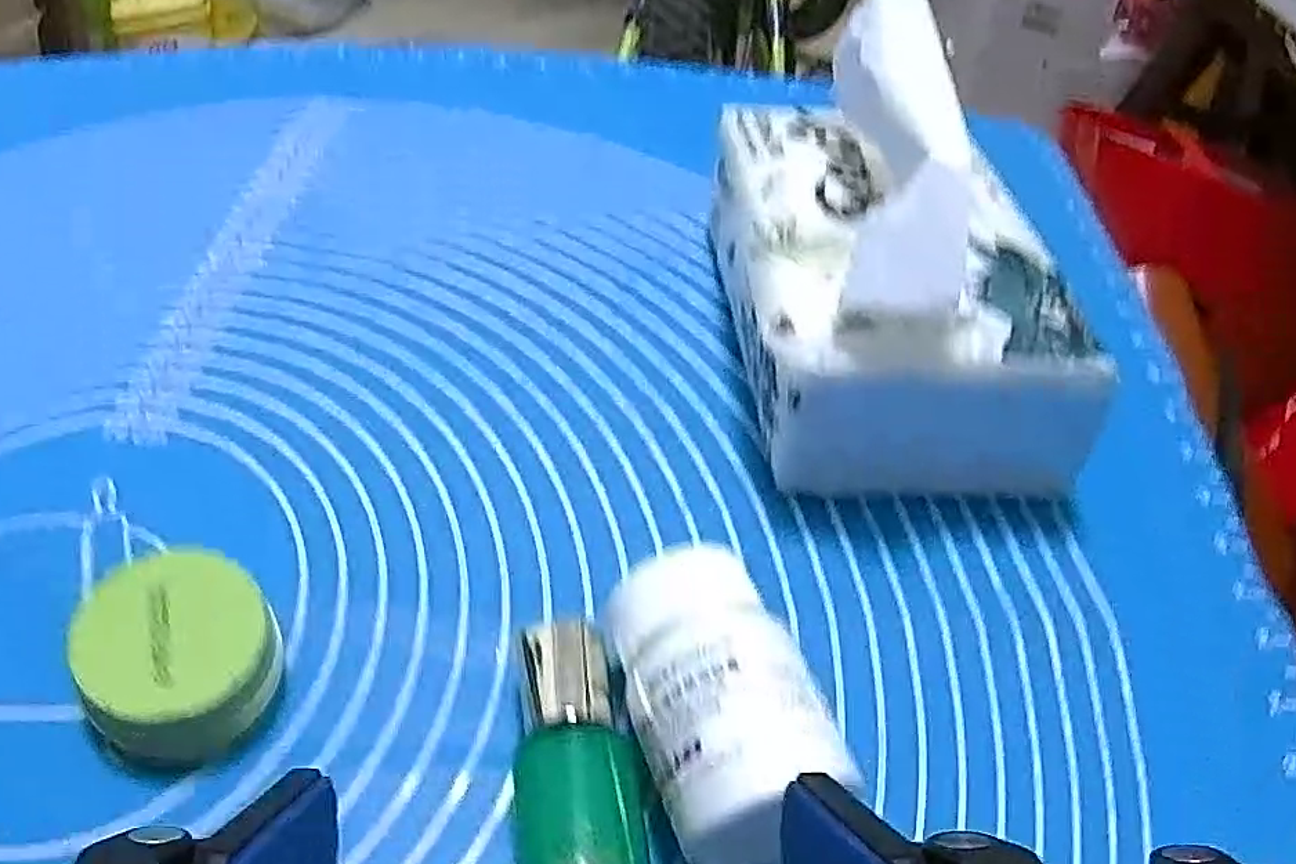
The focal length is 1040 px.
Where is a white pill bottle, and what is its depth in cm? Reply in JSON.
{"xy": [728, 709], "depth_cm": 19.2}
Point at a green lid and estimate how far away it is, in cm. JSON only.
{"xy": [176, 642], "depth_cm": 21.7}
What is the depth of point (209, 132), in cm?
40.4
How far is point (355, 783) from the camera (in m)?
0.22
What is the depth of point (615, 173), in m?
0.38
